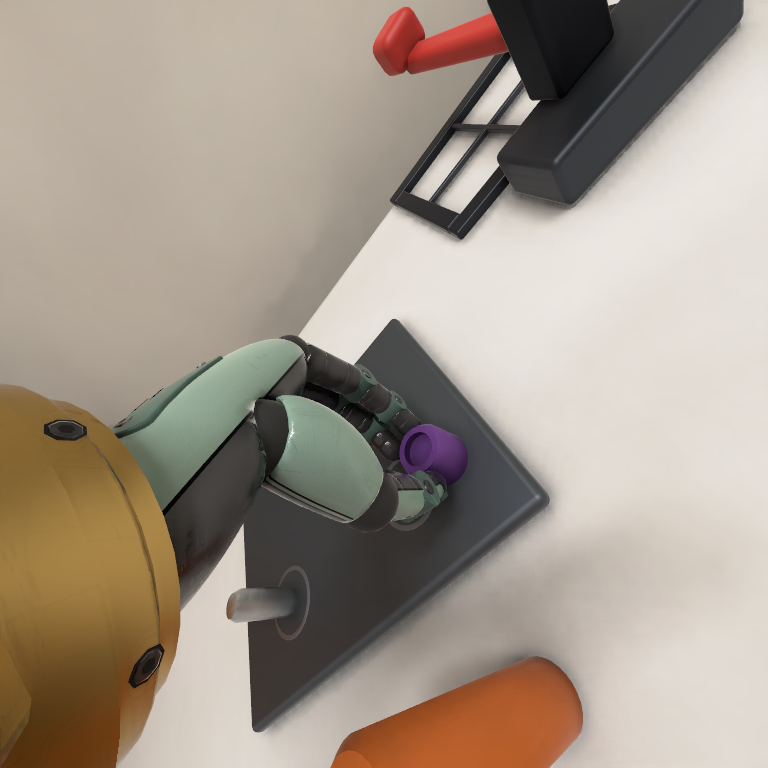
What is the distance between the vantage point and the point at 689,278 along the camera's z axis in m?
0.126

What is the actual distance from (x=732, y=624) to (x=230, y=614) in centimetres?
20.7

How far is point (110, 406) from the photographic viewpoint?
0.460 metres

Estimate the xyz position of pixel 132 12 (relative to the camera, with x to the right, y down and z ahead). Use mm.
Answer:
(-209, -309, 269)

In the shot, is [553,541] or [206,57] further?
[206,57]

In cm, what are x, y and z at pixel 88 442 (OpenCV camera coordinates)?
(-3.8, 0.7, 4.1)

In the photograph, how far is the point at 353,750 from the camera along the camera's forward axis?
0.060 meters

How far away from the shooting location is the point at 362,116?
365mm

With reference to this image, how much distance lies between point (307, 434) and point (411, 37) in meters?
0.334

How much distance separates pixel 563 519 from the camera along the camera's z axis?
0.414 feet

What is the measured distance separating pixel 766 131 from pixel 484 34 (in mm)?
146

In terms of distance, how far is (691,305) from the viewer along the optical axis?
0.123 m

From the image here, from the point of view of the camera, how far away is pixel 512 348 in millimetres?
170

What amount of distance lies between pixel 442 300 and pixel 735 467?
0.162 metres

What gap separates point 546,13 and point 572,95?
0.037m

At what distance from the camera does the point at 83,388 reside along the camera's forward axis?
0.432 meters

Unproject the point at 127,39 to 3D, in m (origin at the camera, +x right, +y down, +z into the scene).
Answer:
(-0.219, -0.294, 0.276)

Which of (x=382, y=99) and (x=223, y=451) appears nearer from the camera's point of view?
(x=223, y=451)

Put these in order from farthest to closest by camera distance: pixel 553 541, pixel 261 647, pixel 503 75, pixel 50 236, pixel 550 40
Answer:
pixel 50 236, pixel 503 75, pixel 261 647, pixel 550 40, pixel 553 541

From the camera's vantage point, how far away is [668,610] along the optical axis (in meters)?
0.099

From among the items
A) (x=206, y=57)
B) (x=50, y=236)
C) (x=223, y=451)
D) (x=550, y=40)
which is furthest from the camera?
(x=50, y=236)

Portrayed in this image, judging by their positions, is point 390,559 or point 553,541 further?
point 390,559

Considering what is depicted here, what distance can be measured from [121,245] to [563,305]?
442mm
